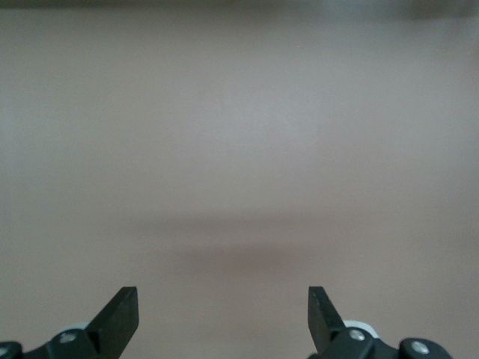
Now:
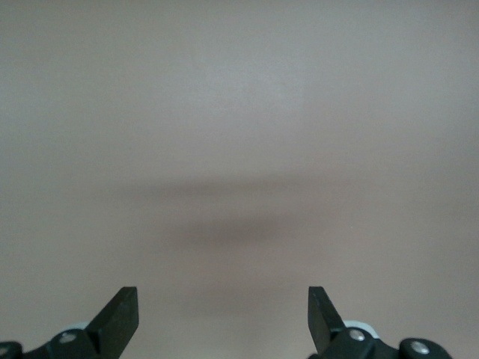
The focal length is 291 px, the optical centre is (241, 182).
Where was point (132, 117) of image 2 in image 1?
[165, 149]
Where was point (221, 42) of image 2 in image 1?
[245, 87]
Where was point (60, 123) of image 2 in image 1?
[102, 152]
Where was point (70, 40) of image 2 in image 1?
[118, 84]
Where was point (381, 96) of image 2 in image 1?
[385, 136]
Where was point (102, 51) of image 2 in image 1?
[144, 93]
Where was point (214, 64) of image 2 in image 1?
[239, 106]
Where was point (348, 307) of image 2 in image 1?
hidden
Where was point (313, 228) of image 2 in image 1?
[325, 255]
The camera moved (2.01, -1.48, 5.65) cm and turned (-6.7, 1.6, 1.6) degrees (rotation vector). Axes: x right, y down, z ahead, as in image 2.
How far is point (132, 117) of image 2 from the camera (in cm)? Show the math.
Same point in image 1: (165, 149)
Lens distortion: small
Corrected for the turn = (165, 149) rotated by (6.7, -1.6, -1.6) degrees = (153, 116)
Disparity in x = 153 - 132 = 21 px
Pixels from centre = 153 - 241 = -88 px
Depth = (focal length * move right - pixels from centre * move ahead) / disparity = (291 * 2.01 - (-88) * 5.65) / 21 = (584.91 - (-497.2)) / 21 = 1082.11 / 21 = 51.5 cm
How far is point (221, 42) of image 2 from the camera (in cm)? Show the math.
Same point in image 1: (245, 87)
Lens distortion: small
Corrected for the turn = (245, 87) rotated by (6.7, -1.6, -1.6) degrees = (234, 48)
Disparity in x = 234 - 221 = 13 px
Pixels from centre = 234 - 241 = -7 px
Depth = (focal length * move right - pixels from centre * move ahead) / disparity = (291 * 2.01 - (-7) * 5.65) / 13 = (584.91 - (-39.55)) / 13 = 624.46 / 13 = 48.0 cm
